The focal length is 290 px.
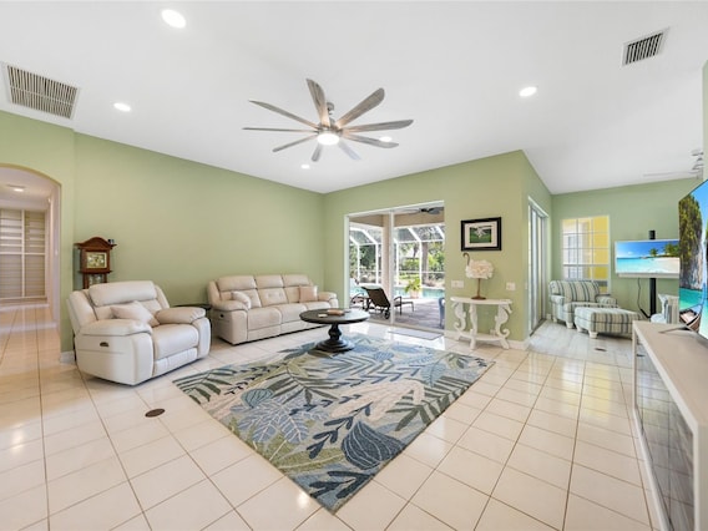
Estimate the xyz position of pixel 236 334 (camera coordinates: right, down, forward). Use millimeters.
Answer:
(-1831, 1071, 4389)

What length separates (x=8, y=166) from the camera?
10.6 feet

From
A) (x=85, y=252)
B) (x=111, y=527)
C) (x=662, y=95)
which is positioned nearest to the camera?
(x=111, y=527)

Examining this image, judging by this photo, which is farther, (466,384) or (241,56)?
(466,384)

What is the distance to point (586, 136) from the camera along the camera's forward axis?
3.84 m

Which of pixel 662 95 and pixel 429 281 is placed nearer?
pixel 662 95

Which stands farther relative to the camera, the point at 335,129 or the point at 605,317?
the point at 605,317

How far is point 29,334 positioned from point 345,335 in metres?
5.48

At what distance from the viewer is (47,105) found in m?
3.06

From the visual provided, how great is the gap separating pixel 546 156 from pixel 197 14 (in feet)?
15.8

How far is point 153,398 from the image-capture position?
2.71m

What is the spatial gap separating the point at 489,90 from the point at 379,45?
4.16ft

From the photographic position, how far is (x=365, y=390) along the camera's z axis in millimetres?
2895

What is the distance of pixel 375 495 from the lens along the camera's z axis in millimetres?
1617

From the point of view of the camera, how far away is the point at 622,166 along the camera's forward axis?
502cm

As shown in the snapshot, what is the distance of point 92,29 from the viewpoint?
2.11 meters

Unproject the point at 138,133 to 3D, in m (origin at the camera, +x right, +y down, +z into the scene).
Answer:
(-2.90, -1.76, 3.79)

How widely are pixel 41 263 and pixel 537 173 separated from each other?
532 inches

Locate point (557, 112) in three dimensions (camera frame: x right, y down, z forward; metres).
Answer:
(2.27, -1.70, 3.25)

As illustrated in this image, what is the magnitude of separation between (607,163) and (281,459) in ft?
20.8

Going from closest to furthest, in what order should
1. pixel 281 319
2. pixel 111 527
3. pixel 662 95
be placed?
pixel 111 527, pixel 662 95, pixel 281 319

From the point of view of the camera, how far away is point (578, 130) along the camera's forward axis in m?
3.67

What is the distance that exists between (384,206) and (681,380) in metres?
4.99
